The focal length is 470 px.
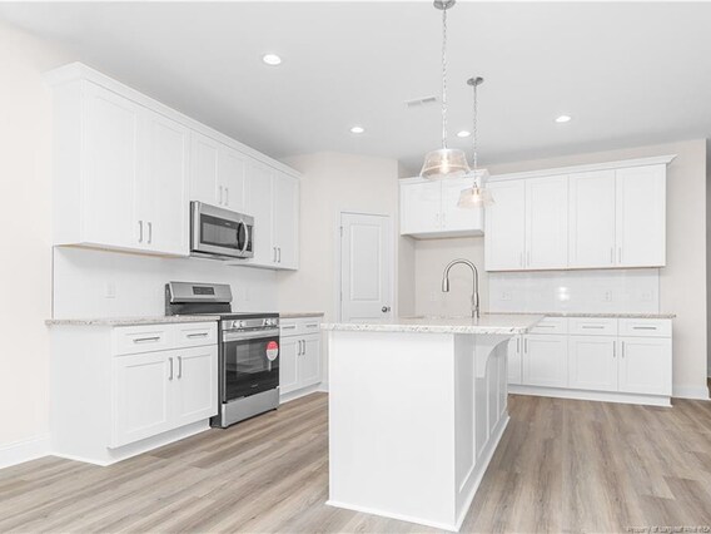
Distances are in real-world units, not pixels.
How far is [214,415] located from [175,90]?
8.35 feet

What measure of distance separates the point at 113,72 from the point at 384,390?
9.86 feet

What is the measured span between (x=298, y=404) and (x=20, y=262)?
2563 millimetres

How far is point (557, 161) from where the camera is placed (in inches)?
215

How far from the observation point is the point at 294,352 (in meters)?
4.67

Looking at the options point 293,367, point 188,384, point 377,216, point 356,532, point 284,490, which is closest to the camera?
point 356,532

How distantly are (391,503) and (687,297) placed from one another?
431cm

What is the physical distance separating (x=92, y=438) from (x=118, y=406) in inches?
10.9

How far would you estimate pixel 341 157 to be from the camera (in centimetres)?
539

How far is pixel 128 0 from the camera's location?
8.69 feet

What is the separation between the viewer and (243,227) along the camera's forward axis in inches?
172

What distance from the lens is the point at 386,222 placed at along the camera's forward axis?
5574 millimetres

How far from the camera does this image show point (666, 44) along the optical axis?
301cm

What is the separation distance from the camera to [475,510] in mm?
2252

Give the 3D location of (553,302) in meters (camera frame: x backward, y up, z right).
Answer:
(-5.41, -0.41, 2.29)

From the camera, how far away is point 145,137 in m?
3.42

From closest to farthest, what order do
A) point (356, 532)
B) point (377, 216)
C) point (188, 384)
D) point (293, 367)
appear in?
point (356, 532)
point (188, 384)
point (293, 367)
point (377, 216)

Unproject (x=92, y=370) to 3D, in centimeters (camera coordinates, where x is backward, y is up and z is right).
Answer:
(-290, -63, -161)

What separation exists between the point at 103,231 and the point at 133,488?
1595 mm

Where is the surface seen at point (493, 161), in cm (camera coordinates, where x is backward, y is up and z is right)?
(-563, 127, 166)

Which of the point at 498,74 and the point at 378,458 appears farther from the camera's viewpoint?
the point at 498,74

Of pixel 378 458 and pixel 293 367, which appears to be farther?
pixel 293 367

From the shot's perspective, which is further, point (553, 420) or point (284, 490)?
point (553, 420)
